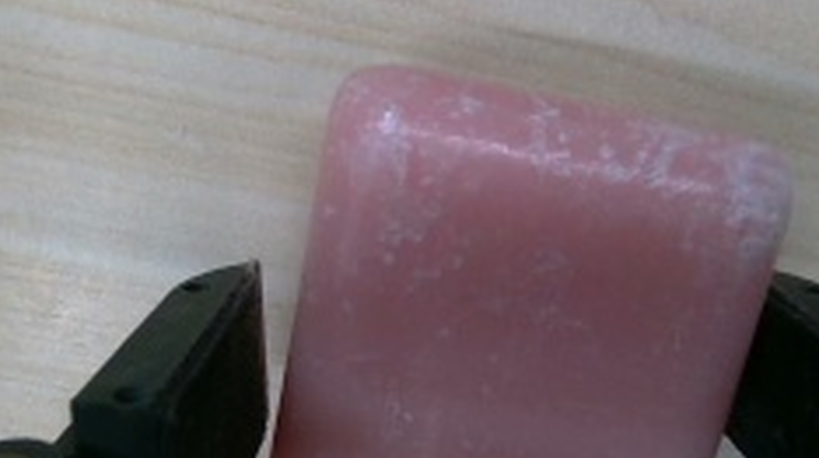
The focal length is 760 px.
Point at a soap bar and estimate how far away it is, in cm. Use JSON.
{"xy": [547, 232], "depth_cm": 7.1}
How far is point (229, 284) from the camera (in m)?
0.089
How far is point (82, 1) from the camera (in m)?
0.111
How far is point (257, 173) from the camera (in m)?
0.115
